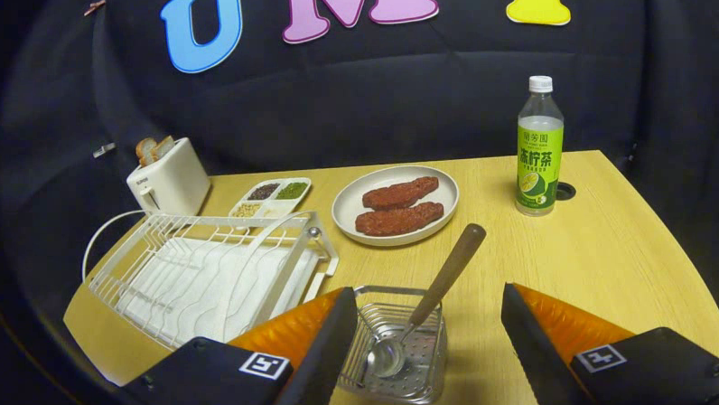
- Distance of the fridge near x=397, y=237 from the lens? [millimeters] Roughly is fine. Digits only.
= not in frame
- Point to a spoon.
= x=423, y=306
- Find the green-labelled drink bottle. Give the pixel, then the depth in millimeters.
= x=539, y=148, 309 mm
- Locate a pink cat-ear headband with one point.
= not visible
